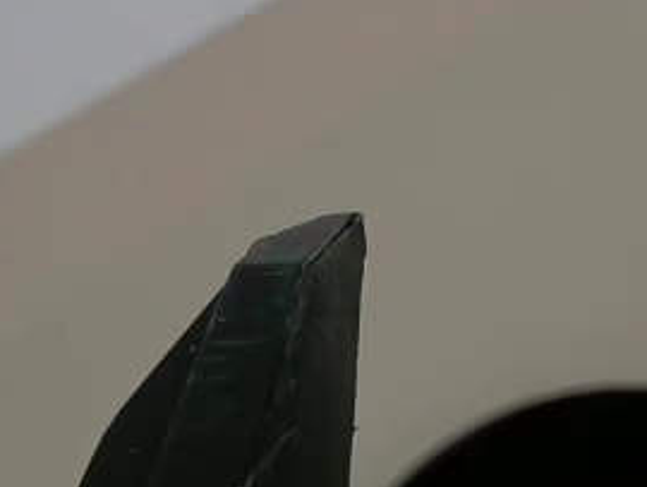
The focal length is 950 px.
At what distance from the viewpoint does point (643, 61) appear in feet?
1.324

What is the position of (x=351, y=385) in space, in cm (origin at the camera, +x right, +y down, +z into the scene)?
(0.3, 1.3, 9.0)

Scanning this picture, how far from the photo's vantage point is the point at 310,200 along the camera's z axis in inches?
16.55

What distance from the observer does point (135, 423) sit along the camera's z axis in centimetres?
7.0

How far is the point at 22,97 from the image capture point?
1.899ft

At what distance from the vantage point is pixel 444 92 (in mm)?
448

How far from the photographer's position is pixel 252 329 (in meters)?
0.074

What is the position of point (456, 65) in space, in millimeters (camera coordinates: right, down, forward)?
(67, -88, 465)

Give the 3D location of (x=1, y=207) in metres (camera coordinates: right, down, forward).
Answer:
(-0.165, -0.020, 0.522)

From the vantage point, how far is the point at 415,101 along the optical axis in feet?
1.483

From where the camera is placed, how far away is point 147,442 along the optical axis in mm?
68

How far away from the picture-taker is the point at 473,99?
0.433 metres
